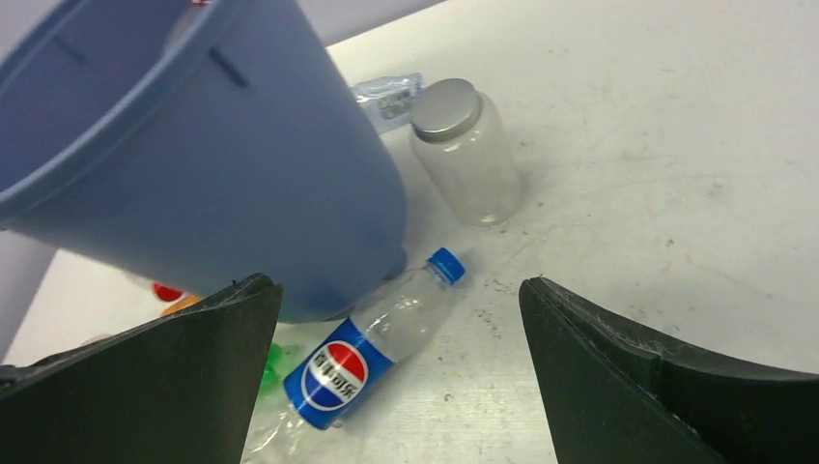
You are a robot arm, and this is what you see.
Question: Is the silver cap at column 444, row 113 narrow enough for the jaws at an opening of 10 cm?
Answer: Yes

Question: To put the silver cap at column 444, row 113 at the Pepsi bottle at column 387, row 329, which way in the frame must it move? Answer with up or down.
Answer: Down

